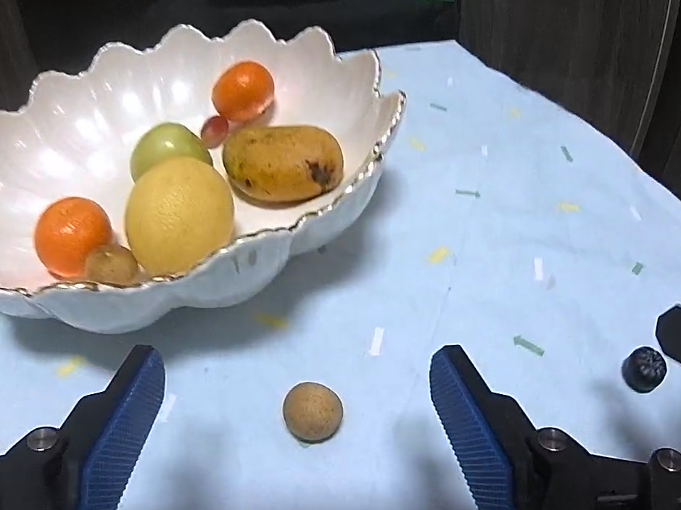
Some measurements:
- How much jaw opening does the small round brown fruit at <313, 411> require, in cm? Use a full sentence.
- The width across the small round brown fruit at <313, 411> works out to 2.3 cm.
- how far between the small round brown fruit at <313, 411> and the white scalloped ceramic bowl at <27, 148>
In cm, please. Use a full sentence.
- The direct distance between the small round brown fruit at <313, 411> and the white scalloped ceramic bowl at <27, 148> works out to 26.7 cm.
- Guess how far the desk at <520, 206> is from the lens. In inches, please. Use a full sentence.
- Looking through the camera, the desk at <520, 206> is about 9.6 in away.
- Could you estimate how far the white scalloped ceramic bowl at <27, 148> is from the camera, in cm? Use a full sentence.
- From the viewpoint of this photo, the white scalloped ceramic bowl at <27, 148> is 27.5 cm away.
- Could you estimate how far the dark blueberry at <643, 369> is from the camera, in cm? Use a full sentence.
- From where the picture was taken, the dark blueberry at <643, 369> is about 14.5 cm away.
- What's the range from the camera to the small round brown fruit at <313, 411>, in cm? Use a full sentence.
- In camera coordinates, the small round brown fruit at <313, 411> has a depth of 15.3 cm.
